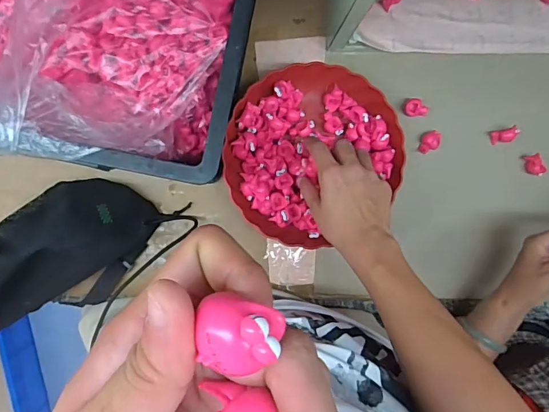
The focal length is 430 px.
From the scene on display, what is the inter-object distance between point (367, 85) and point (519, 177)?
25.9cm

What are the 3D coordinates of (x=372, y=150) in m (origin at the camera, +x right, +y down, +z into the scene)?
(0.136, -0.077, 0.606)

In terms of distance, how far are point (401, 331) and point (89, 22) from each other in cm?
48.1

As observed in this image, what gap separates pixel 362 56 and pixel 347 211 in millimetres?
285

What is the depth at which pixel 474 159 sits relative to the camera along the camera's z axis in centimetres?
66.0

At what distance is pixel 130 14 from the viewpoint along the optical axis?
507mm

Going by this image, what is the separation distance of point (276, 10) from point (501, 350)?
0.560 meters

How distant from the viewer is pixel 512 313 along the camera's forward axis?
0.562m

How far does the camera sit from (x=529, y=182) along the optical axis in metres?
0.624

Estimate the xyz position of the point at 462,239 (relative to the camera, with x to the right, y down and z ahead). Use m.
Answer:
(0.285, 0.050, 0.664)

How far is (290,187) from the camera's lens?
0.589 metres

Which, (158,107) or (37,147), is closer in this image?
(37,147)

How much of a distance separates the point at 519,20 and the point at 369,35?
0.219 metres

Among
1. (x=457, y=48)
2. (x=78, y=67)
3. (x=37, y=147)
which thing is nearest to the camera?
(x=37, y=147)

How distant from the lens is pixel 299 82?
1.990 ft

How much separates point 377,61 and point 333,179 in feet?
0.842

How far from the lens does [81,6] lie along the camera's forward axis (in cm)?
50.1

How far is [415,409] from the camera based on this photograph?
38.8cm

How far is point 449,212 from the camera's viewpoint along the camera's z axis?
680mm

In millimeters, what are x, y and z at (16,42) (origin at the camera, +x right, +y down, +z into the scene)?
(-267, -170, 441)

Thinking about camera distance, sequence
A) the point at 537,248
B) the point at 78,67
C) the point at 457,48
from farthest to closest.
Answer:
the point at 457,48
the point at 537,248
the point at 78,67

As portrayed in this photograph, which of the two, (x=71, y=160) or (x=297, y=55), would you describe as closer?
(x=71, y=160)

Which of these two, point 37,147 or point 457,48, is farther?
point 457,48
